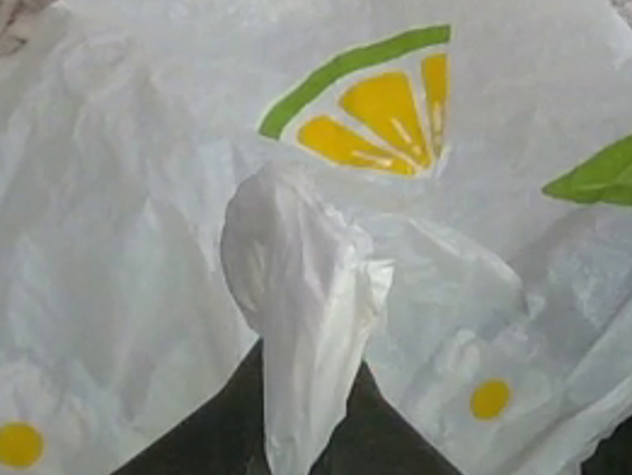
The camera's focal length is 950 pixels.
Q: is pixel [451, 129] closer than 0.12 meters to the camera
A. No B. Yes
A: A. No
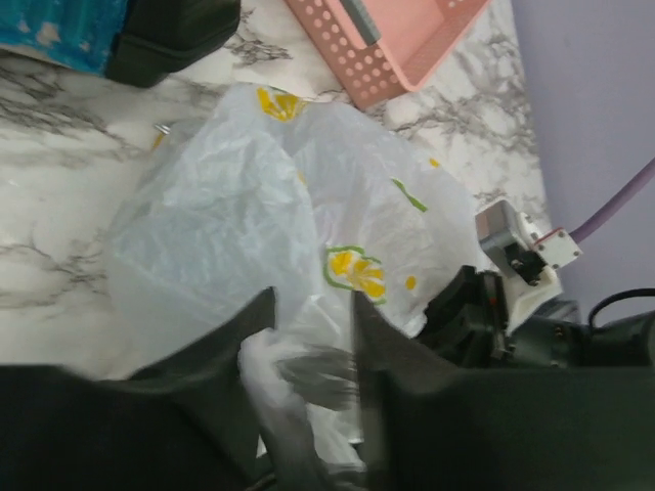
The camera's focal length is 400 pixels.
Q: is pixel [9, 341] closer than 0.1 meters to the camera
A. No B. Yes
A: A. No
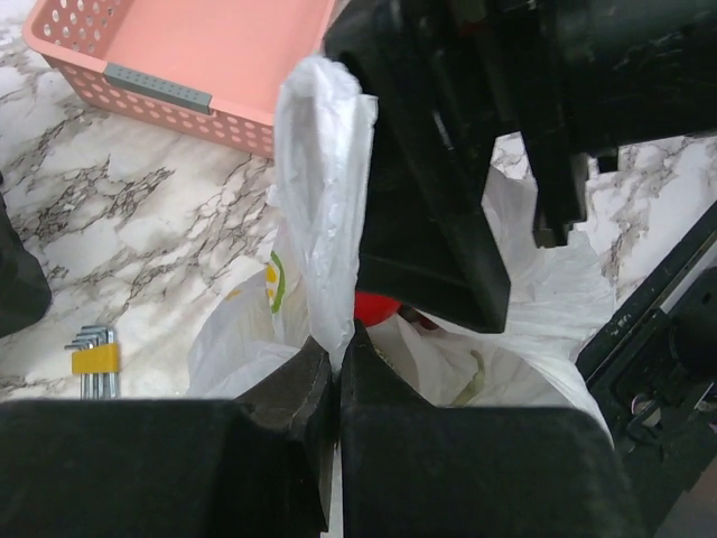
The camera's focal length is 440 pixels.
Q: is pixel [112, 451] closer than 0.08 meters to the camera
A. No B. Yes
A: B. Yes
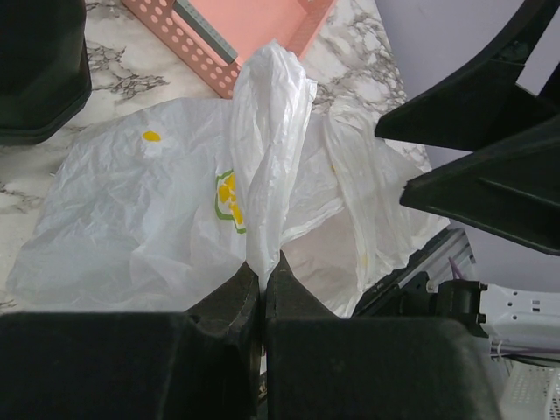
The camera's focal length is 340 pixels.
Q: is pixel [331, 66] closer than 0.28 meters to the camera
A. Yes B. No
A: B. No
